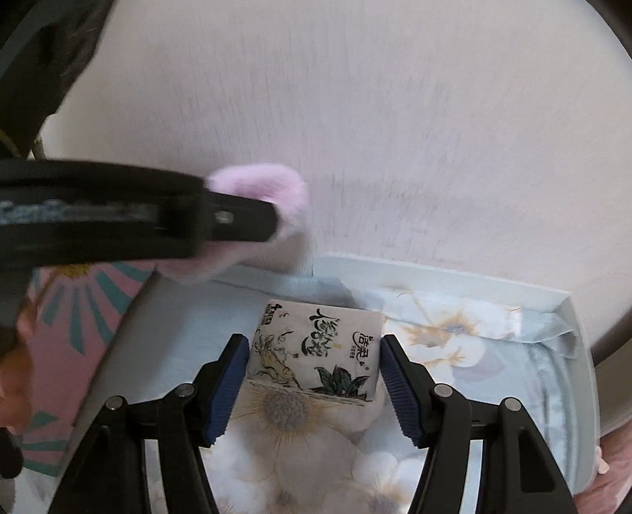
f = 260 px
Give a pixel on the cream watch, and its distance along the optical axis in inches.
Not in view.
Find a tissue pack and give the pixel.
[318, 353]
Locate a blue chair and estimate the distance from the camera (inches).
Blue chair not visible.
